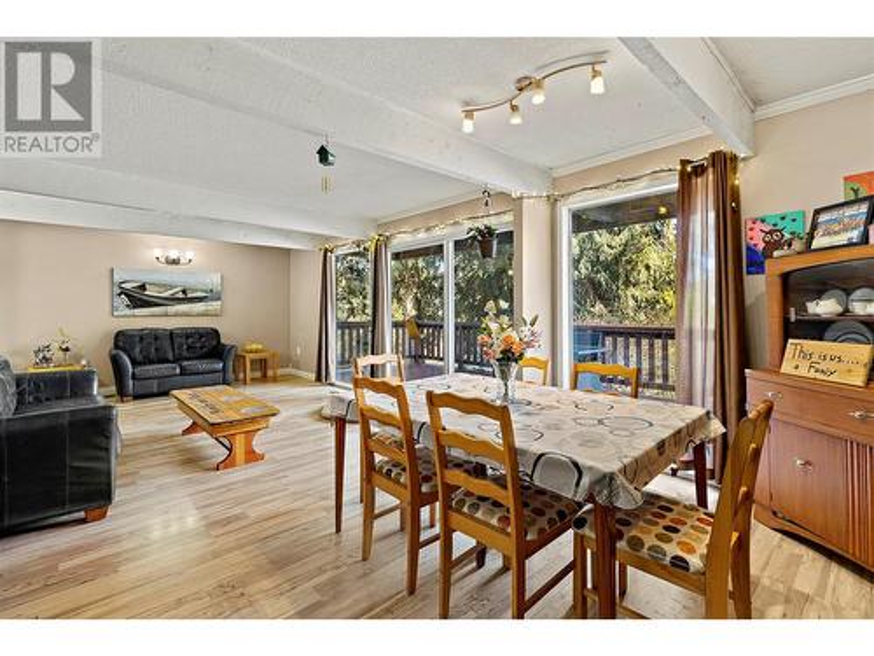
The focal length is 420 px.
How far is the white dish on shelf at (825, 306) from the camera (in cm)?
225.0
